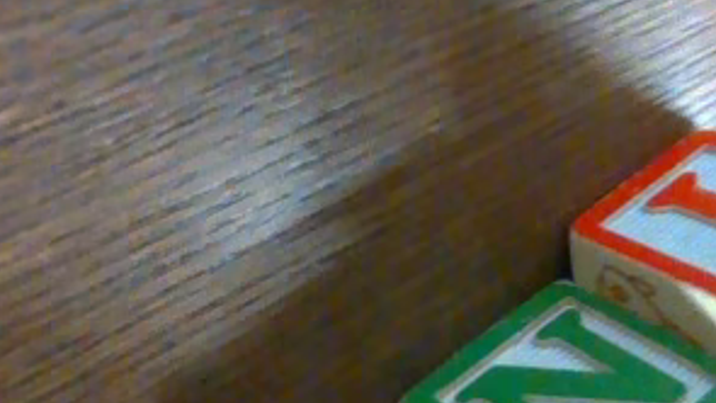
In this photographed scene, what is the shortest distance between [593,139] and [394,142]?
0.031 m

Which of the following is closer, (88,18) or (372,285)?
(88,18)

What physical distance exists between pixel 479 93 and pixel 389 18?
14mm

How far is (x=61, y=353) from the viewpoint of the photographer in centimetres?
6.6

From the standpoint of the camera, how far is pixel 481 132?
0.085 metres

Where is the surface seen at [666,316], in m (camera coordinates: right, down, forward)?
(0.036, 0.013, 0.088)

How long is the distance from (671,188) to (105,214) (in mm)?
69

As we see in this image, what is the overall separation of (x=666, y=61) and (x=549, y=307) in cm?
3.5

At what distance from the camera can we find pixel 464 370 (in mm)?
90

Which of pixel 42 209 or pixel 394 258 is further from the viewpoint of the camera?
pixel 394 258

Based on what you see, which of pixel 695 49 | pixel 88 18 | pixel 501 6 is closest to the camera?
pixel 88 18

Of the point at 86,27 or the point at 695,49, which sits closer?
the point at 86,27

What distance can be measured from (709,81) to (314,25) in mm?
64

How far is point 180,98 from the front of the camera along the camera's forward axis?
0.215 ft

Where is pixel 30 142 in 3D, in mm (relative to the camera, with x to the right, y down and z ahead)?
(-23, -4, 60)

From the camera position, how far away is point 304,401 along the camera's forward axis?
8.3cm

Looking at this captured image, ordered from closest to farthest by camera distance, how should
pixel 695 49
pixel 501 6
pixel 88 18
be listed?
pixel 88 18, pixel 501 6, pixel 695 49

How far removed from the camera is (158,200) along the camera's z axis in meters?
0.067

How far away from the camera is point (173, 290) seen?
0.230ft

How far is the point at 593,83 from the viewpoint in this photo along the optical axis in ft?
0.307

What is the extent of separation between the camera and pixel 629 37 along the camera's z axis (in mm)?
95

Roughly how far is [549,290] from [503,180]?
0.018 m

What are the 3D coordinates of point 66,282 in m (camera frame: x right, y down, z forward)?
(-0.023, 0.007, 0.065)
